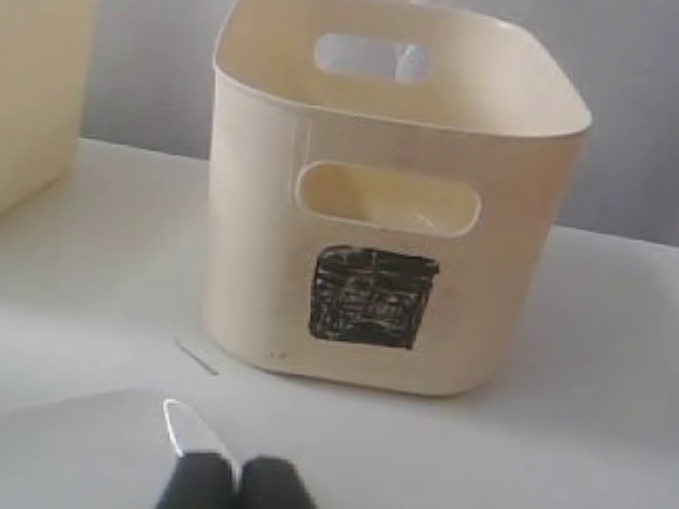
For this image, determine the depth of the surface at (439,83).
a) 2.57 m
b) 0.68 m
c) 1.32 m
b)

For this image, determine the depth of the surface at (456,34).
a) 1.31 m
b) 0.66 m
b)

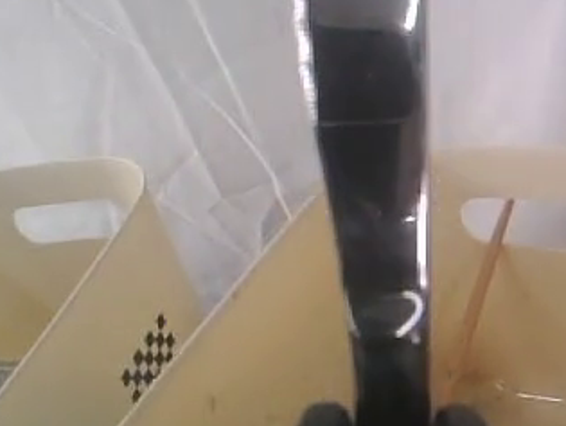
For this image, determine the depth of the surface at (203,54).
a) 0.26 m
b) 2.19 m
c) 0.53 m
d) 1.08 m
c)

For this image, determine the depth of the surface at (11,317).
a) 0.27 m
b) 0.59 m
b)

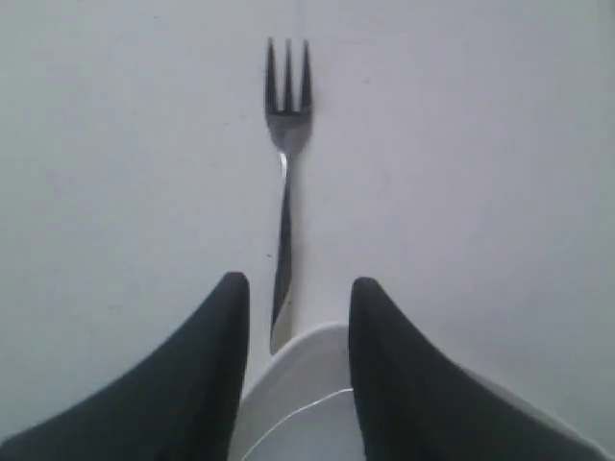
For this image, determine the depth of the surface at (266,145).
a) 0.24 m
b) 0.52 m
a)

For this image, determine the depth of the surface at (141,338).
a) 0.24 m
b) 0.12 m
a)

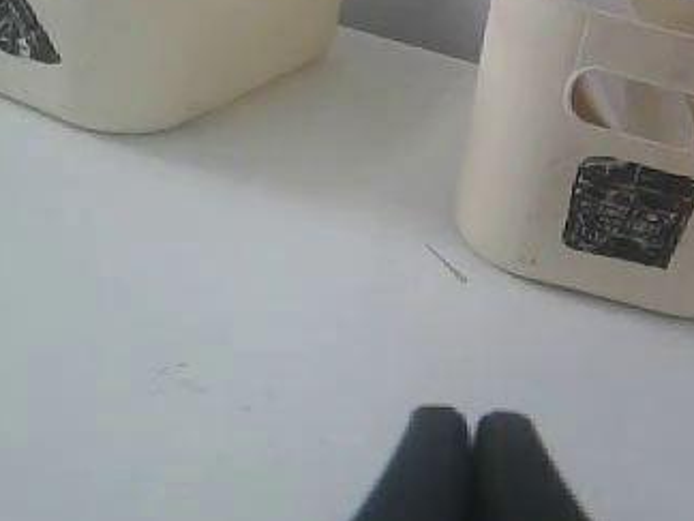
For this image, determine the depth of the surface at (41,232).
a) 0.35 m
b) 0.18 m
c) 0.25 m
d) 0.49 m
d)

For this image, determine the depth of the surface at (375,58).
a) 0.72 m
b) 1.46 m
a)

